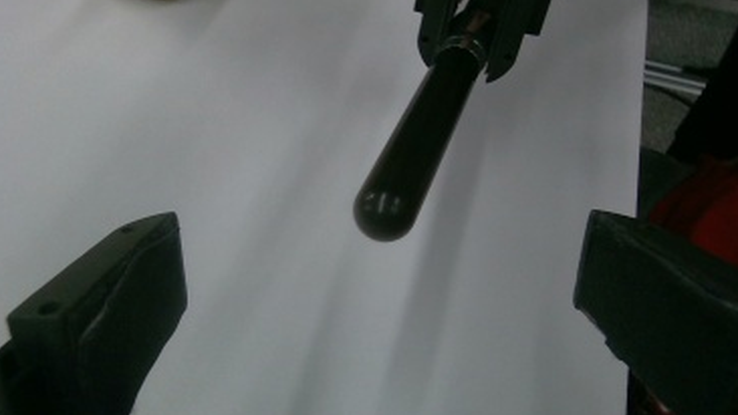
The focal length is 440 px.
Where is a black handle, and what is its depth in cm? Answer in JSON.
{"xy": [390, 200], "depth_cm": 10.8}
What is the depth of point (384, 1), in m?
0.293
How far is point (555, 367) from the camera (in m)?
0.180
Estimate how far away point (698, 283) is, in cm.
6.7
